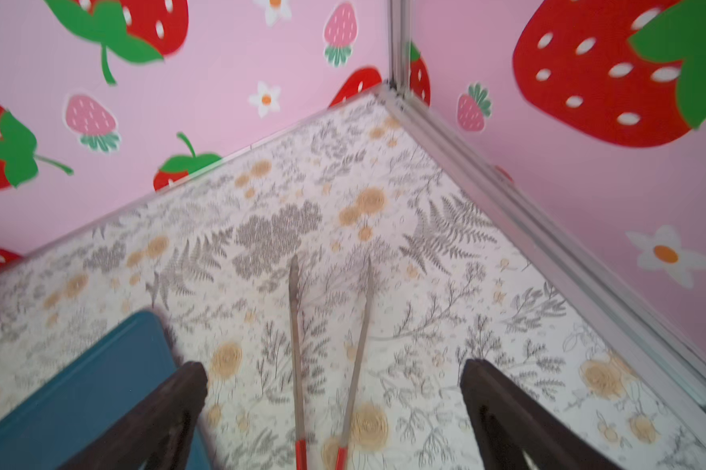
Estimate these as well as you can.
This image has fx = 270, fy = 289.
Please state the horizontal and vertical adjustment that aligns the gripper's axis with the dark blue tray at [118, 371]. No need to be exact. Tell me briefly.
You'd move 11 inches left and 9 inches down.
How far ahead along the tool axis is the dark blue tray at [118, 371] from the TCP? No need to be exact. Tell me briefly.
Roughly 7 inches ahead of the tips.
